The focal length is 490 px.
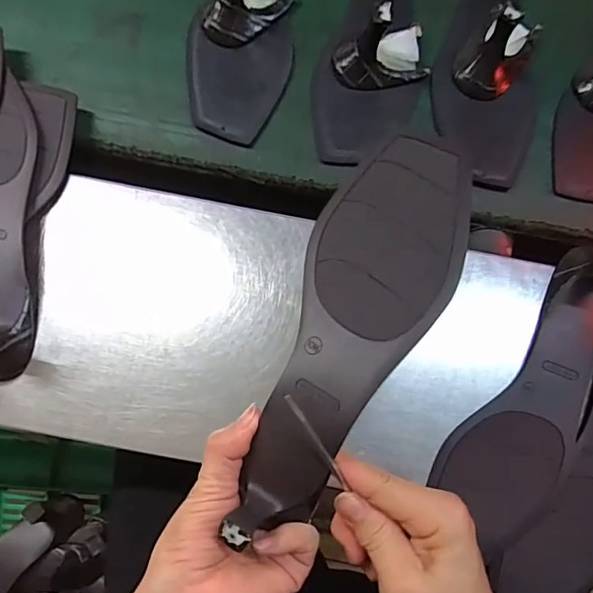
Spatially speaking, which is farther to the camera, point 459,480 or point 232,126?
point 232,126

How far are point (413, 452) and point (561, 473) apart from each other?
0.351 feet

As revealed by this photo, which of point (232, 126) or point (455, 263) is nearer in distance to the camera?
point (455, 263)

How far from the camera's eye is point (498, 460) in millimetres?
333

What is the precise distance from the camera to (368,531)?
0.245 metres

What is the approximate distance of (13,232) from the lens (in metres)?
0.379

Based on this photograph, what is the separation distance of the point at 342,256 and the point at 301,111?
0.208m

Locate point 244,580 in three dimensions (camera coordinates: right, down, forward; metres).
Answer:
(-0.028, 0.152, 0.240)

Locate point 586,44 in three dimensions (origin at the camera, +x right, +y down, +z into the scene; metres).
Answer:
(0.248, -0.207, 0.444)

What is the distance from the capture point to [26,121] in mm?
414

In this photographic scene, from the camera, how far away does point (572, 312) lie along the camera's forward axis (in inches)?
14.16

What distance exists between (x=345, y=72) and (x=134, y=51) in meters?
0.178

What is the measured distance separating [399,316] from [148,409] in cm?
20.8

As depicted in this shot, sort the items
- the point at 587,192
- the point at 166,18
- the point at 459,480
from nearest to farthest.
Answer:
the point at 459,480 < the point at 587,192 < the point at 166,18

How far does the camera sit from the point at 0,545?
0.509 metres

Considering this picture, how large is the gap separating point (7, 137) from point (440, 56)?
348 mm

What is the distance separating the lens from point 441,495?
244mm

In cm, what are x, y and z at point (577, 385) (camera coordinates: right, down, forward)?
(20.9, 6.7, 34.1)

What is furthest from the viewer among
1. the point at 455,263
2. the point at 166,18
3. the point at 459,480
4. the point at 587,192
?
the point at 166,18

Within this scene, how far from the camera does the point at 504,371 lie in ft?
1.161

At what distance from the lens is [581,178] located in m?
0.411

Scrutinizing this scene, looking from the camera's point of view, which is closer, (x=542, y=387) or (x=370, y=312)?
(x=370, y=312)

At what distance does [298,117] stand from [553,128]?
0.213 metres
